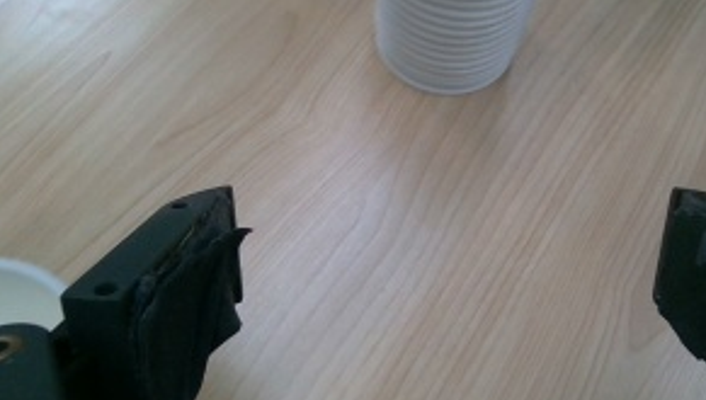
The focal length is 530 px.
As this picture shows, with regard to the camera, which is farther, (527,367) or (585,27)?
(585,27)

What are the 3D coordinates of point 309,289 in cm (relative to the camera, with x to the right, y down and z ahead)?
(-1.8, 3.8, 22.1)

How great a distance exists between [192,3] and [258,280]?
157mm

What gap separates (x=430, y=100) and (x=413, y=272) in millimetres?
88

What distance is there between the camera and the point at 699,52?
26.3cm

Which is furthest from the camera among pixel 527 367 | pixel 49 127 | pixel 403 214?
pixel 49 127

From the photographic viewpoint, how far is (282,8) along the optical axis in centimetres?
28.2

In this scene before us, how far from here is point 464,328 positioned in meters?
0.21

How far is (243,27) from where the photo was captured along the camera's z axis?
27.7cm

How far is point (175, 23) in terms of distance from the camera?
28.0cm

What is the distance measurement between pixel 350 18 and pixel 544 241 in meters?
0.15

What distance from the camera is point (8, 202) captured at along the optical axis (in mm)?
242

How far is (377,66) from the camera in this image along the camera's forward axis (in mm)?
265

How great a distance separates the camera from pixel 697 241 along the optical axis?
83mm

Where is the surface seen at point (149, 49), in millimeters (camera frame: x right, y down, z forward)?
(-102, -76, 274)

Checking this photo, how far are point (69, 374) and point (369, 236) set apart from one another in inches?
6.61

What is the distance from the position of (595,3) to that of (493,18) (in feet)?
0.35

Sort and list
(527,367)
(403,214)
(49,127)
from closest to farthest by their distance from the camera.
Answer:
(527,367) → (403,214) → (49,127)

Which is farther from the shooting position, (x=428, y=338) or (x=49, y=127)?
(x=49, y=127)

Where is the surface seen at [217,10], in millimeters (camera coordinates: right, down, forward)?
(-71, -99, 282)

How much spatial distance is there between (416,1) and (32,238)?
19.1 cm

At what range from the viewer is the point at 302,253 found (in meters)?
0.23
